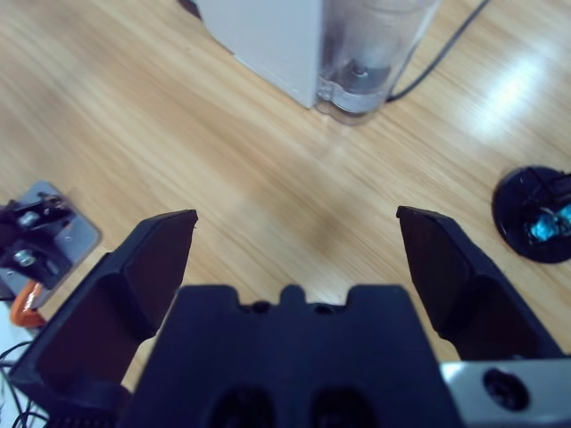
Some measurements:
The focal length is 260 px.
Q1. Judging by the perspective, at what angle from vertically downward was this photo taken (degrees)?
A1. 13

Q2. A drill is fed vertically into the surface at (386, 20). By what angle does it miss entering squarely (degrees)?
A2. 83

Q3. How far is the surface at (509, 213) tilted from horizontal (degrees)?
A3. 10

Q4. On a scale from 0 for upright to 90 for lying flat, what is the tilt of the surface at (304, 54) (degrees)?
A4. 1

